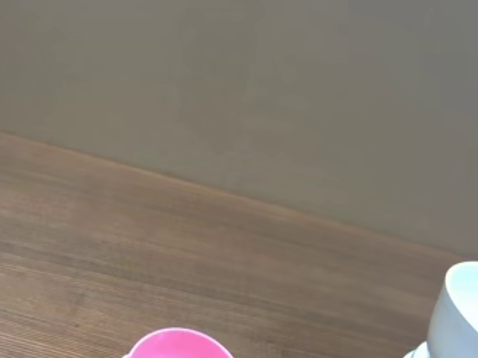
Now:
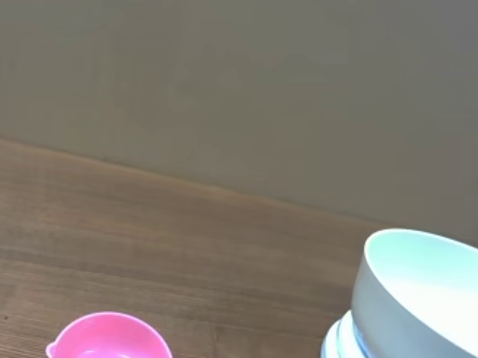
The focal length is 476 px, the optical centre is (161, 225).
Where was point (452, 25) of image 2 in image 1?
out of view
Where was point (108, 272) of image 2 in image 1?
[174, 287]
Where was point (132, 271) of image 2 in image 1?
[197, 287]
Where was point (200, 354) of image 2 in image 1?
out of view
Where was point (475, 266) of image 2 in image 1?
out of view
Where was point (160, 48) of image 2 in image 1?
[230, 67]
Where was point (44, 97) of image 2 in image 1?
[114, 110]
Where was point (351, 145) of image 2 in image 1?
[422, 170]
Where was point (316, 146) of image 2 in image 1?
[385, 170]
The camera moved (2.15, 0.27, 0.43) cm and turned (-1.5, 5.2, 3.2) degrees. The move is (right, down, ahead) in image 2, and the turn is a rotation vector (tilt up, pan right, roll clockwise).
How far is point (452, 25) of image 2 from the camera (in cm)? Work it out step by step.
Match in image 1: out of view, so can't triangulate
Estimated depth ≈ 53.8 cm
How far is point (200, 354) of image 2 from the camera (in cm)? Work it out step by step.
Match in image 1: out of view, so can't triangulate
Estimated depth ≈ 35.2 cm
